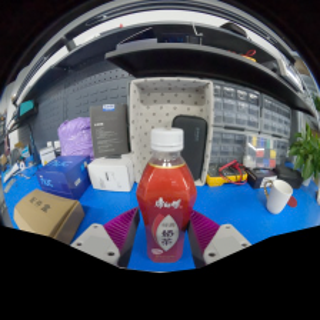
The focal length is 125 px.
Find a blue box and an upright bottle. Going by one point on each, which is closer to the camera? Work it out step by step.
Blue box: at (63, 176), depth ≈ 28.4 cm
Upright bottle: at (166, 200), depth ≈ 11.0 cm
Depths: 11.0 < 28.4
Answer: upright bottle
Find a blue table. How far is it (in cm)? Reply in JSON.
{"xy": [236, 207], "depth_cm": 29.5}
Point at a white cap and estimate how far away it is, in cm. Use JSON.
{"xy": [167, 140], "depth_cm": 10.8}
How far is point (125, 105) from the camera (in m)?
0.423
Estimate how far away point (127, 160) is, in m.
0.410
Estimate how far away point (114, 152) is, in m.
0.454
